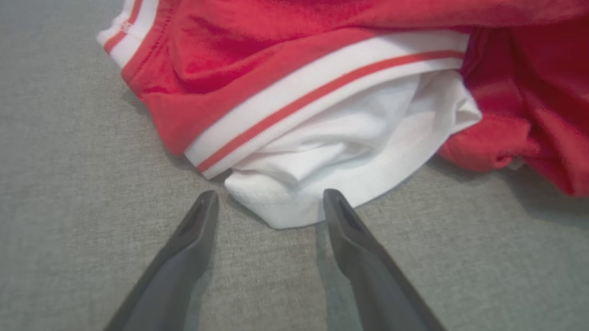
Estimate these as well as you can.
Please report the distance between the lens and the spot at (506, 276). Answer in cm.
11.3 cm
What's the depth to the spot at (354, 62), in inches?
3.8 in
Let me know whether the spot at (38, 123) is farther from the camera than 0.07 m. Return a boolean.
true
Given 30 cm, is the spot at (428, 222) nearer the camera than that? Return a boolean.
true
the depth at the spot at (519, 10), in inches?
3.6 in
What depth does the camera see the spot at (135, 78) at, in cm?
10.8 cm
